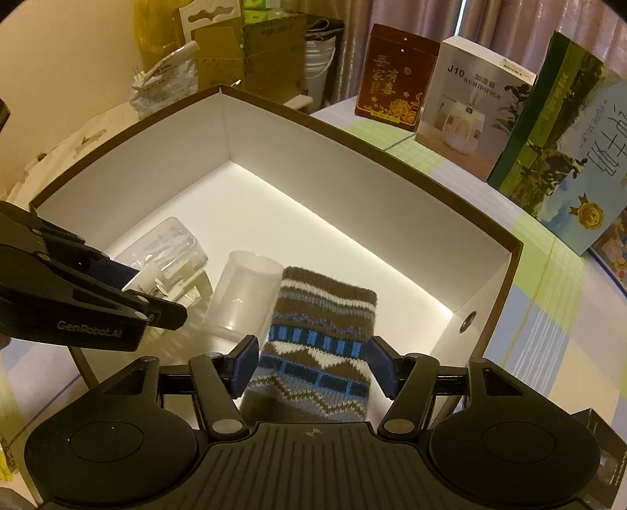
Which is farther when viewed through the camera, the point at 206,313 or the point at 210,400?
the point at 206,313

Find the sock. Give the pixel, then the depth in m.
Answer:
(321, 345), 0.218 m

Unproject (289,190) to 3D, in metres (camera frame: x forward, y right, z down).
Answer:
(0.323, -0.026, -0.092)

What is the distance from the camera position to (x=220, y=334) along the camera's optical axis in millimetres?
240

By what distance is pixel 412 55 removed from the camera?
0.327 m

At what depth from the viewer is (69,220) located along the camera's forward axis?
21.8cm

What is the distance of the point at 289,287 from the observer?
0.245 m

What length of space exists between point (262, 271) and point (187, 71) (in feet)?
3.005

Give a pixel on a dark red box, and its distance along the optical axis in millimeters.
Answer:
(396, 78), 367 millimeters

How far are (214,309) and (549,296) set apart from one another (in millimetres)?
387

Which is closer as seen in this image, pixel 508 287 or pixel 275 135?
pixel 508 287

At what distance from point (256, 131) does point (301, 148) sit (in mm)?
65

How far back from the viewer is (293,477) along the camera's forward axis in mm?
43

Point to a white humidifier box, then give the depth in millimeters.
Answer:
[470,101], 311 millimeters

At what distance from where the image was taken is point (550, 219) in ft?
1.080

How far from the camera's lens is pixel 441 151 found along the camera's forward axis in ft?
1.313

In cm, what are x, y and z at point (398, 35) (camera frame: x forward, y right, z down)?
(30.8, 12.4, -34.0)

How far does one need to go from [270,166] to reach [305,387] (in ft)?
0.779

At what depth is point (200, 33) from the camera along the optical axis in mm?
724

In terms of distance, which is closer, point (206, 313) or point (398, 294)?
point (206, 313)

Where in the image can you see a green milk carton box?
(568,137)
